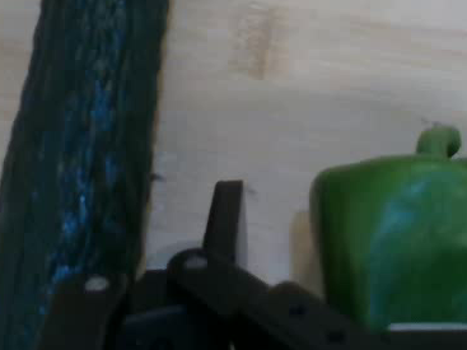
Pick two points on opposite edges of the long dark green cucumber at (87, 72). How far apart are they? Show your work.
Actual size ~ 3.3 cm
Edge pixels: (31, 62), (158, 86)
Size in the image = sqrt((158 - 31)**2 + (86 - 62)**2) = 129 px
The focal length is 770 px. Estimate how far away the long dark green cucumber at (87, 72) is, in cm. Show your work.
Depth = focal length * actual size / size in the image = 770 * 3.3 / 129 = 19.7 cm
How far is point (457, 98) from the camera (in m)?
0.213
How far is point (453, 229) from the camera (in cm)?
14.2
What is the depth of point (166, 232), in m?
0.209
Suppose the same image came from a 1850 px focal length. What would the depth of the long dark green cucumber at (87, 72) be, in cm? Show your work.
Depth = focal length * actual size / size in the image = 1850 * 3.3 / 129 = 47.3 cm
